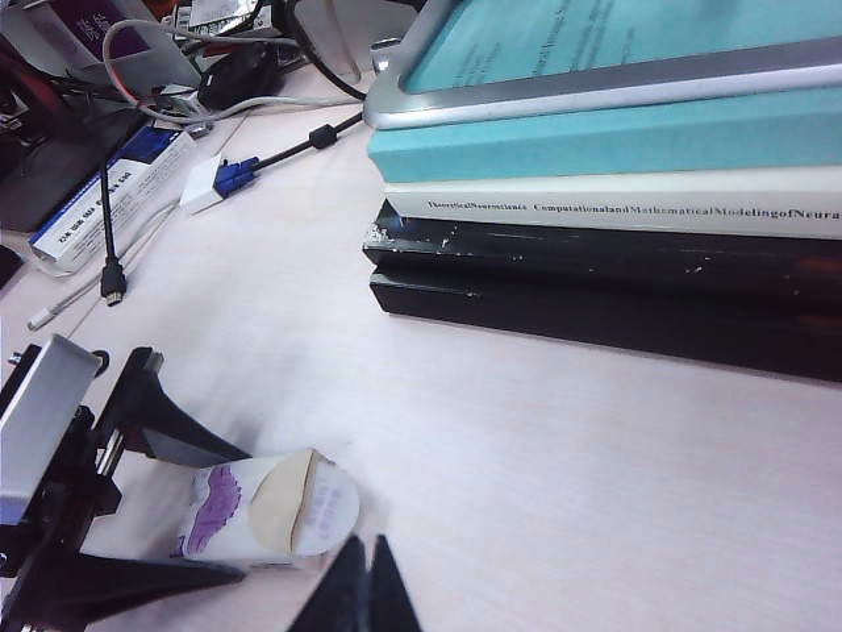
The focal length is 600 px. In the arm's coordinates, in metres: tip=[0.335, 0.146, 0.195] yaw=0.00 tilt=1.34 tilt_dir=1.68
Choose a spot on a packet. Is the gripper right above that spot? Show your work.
Packet: pixel (265, 506)
Where the gripper would land: below the picture
Gap right in the picture ≈ -0.136 m
Gap up in the picture ≈ 0.092 m
Picture right, in the arm's axes = (cos(yaw), sin(yaw)) = (cos(0.00), sin(0.00)) = (1.000, 0.000)
Picture up, in the arm's axes = (-sin(yaw), cos(yaw)) = (0.000, 1.000)
Move = gap right * picture right + gap up * picture up = -0.136 * (1.000, 0.000) + 0.092 * (0.000, 1.000) = (-0.136, 0.092) m
New position = tip + move = (0.335, 0.146) + (-0.136, 0.092) = (0.199, 0.238) m
Distance to move = sqrt((-0.136)^2 + 0.092^2) = 0.164 m
Lined up (within 0.02 m)? 0.164 >= 0.02, so no
